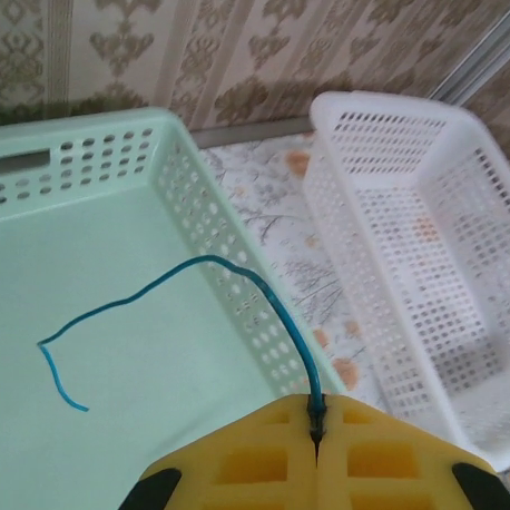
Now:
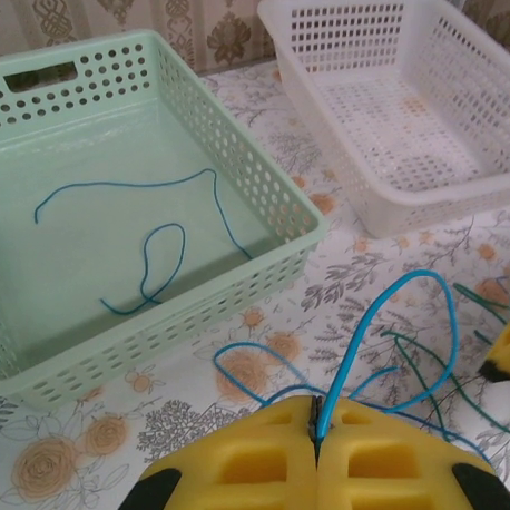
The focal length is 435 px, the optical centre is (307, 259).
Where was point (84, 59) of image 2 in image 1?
[66, 145]
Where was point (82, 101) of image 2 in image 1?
[45, 190]
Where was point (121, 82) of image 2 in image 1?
[108, 168]
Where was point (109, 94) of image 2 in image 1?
[86, 181]
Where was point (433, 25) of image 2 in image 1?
[468, 151]
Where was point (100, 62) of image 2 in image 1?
[88, 148]
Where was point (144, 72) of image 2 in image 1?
[141, 157]
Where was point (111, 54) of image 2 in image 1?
[108, 139]
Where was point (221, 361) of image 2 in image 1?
out of view
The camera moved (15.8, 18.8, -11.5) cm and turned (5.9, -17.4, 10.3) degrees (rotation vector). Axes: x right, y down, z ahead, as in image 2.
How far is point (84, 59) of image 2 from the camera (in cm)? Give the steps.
In image 1: (66, 145)
Lens distortion: small
Corrected for the turn = (66, 145) rotated by (-5.9, 17.4, -10.3) degrees = (210, 230)
Parallax in y = 230 − 59 = 171 px
Pixels from centre = 230 − 259 = -29 px
Depth = (focal length × move down − pixels from centre × move ahead) ÷ parallax = (435 × 18.8 − (-29) × (-11.5)) ÷ 171 = (8178 − 333.5) ÷ 171 = 7844.5 ÷ 171 = 45.9 cm
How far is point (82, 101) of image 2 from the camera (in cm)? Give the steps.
In image 1: (45, 190)
Lens distortion: small
Corrected for the turn = (45, 190) rotated by (-5.9, 17.4, -10.3) degrees = (199, 272)
Parallax in y = 272 − 101 = 171 px
Pixels from centre = 272 − 259 = 13 px
Depth = (focal length × move down − pixels from centre × move ahead) ÷ parallax = (435 × 18.8 − 13 × (-11.5)) ÷ 171 = (8178 − (-149.5)) ÷ 171 = 8327.5 ÷ 171 = 48.7 cm
